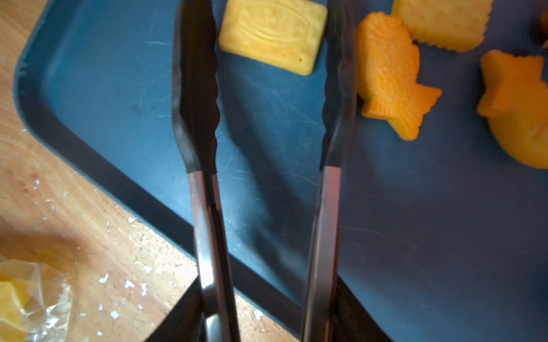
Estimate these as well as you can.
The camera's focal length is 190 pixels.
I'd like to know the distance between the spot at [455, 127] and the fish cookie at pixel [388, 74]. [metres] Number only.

0.05

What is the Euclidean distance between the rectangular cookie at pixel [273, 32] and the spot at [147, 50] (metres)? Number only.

0.08

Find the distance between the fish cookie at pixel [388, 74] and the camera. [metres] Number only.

0.10

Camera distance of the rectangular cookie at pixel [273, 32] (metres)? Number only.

0.11

